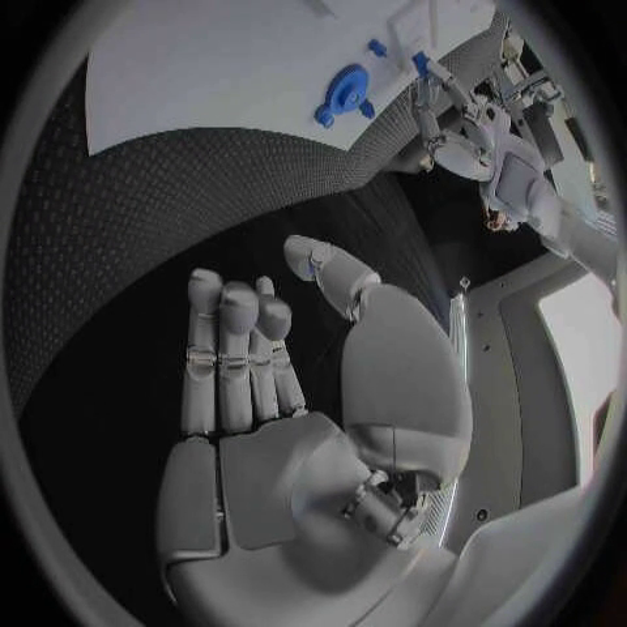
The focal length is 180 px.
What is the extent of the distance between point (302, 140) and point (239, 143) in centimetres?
10.4

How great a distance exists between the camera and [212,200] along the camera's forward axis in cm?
19.1

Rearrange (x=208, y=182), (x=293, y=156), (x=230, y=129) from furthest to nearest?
(x=293, y=156)
(x=208, y=182)
(x=230, y=129)

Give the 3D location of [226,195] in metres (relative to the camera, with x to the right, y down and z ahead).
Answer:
(-0.112, -0.127, 0.205)

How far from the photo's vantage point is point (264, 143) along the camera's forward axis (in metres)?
0.171

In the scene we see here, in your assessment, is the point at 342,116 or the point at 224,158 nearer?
the point at 224,158

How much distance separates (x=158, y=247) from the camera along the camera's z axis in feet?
0.566

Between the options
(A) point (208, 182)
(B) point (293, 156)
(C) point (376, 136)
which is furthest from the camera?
(C) point (376, 136)

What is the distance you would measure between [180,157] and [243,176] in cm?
9.9

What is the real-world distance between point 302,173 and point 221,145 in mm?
192

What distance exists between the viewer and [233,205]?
233 mm

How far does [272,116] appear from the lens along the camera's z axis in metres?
0.137

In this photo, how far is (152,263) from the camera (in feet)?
0.597

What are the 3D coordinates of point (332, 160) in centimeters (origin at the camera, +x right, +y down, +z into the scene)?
(5.0, -25.4, 31.5)

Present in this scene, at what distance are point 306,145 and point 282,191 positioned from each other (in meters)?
0.094

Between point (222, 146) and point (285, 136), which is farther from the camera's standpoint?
point (285, 136)

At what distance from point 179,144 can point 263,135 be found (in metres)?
0.096

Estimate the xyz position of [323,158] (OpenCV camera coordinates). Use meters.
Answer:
(0.028, -0.237, 0.291)

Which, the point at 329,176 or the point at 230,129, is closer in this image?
the point at 230,129

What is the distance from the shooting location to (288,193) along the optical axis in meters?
0.326

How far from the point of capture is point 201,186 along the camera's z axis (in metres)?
0.159

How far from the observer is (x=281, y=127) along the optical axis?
0.158 m

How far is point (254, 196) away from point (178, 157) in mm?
155
